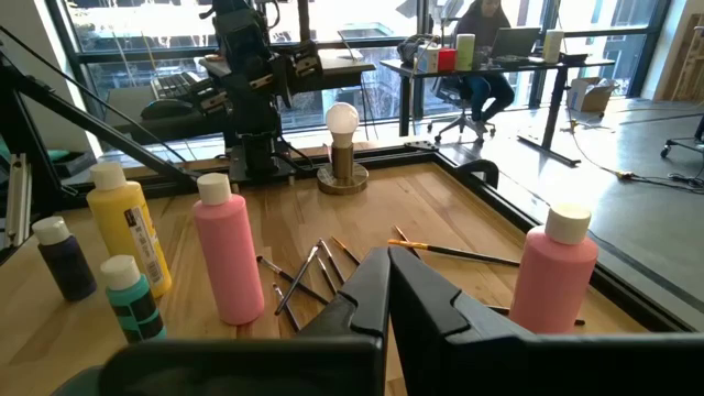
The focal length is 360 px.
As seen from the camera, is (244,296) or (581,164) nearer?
(244,296)

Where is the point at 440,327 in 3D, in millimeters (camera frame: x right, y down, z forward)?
(14, 22, 61)

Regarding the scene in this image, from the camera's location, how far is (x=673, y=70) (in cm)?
418.2

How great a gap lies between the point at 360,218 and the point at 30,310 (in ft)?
1.40

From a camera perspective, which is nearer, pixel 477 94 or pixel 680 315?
pixel 680 315

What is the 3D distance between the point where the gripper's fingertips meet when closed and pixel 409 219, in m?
0.47

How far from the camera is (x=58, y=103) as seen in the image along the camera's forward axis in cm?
55.5

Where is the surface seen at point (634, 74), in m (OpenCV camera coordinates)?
(3.485, -1.569, 4.476)

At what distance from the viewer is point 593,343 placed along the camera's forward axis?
35 mm

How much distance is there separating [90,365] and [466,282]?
405 mm

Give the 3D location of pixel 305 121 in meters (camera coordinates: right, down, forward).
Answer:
(-0.548, -0.775, 3.620)

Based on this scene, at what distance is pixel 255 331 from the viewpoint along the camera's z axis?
1.221 ft

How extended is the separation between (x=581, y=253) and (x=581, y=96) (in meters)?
4.33

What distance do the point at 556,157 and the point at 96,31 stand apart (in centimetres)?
405.2

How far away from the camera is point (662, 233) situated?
1.98 meters

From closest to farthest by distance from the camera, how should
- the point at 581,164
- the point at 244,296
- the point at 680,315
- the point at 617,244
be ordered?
1. the point at 244,296
2. the point at 680,315
3. the point at 617,244
4. the point at 581,164

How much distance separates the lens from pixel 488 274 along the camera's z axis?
444 millimetres

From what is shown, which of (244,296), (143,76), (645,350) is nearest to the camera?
(645,350)

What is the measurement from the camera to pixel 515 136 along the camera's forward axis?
3.47 meters

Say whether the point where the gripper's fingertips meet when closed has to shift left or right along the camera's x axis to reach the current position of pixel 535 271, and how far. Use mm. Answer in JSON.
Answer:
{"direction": "right", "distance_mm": 123}

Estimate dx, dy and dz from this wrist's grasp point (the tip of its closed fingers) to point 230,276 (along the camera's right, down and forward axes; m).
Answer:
(-0.138, 0.059, 0.242)

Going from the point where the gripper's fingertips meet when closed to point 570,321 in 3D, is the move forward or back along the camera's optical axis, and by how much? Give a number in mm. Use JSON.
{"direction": "forward", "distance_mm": 169}

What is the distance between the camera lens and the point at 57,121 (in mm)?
2958

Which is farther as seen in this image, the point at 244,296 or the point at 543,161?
the point at 543,161

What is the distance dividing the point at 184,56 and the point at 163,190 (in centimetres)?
311.9

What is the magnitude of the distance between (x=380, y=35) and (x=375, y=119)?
0.82 metres

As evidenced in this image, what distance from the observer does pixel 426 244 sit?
0.49m
